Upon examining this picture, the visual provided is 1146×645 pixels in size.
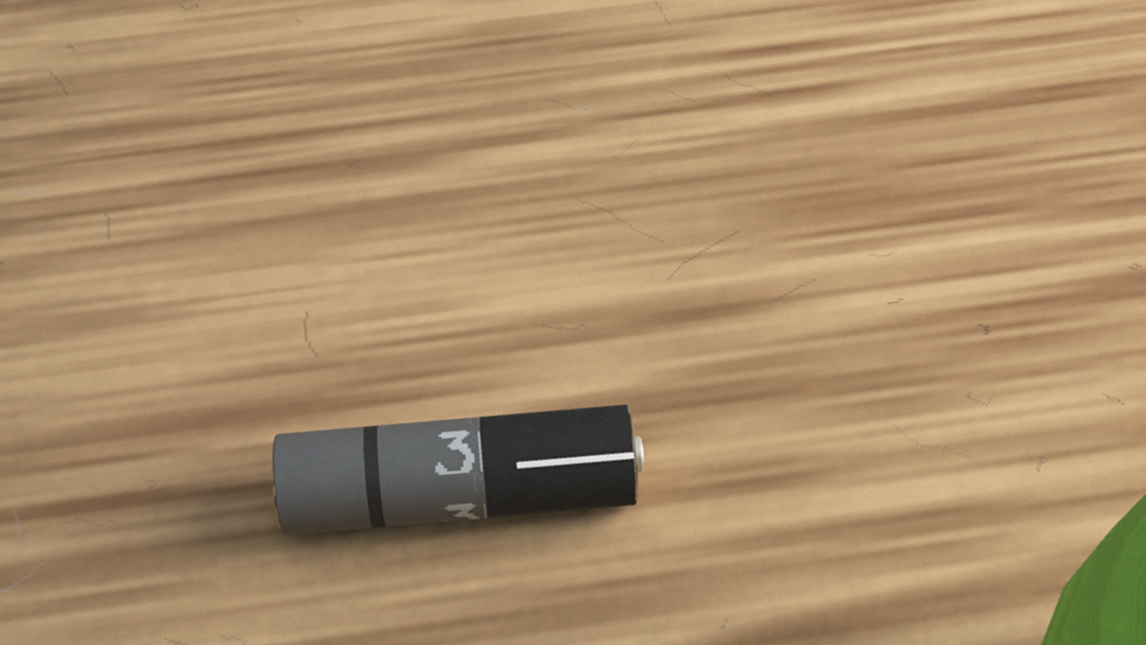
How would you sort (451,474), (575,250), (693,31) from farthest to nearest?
(693,31)
(575,250)
(451,474)

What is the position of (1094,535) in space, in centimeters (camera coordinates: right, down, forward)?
(7.3, 3.0, 27.9)

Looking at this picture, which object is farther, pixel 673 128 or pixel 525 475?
pixel 673 128

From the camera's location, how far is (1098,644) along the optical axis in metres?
0.206

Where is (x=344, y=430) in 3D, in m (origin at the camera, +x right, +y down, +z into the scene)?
(-0.032, 0.015, 0.277)

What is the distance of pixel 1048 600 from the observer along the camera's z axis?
273 millimetres

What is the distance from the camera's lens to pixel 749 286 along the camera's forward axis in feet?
1.017

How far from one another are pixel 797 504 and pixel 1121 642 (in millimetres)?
85

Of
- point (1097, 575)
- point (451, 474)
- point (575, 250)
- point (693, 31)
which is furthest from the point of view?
point (693, 31)

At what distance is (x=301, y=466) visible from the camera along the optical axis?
27.2 centimetres

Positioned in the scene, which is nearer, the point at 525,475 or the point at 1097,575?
the point at 1097,575

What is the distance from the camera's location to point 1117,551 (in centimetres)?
21.3

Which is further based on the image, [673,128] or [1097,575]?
[673,128]

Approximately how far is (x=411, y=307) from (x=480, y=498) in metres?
0.045

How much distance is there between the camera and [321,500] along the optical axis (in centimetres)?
27.2

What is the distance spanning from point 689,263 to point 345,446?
69 millimetres

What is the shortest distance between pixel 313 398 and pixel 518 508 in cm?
4.1

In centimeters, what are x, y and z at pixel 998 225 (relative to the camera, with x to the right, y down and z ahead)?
(6.8, -1.5, 31.7)

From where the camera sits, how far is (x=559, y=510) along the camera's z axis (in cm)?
27.8

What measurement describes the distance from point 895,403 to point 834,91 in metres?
0.067

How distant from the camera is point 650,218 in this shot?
320mm

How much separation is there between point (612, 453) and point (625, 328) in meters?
0.036

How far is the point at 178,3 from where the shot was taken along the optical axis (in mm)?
355
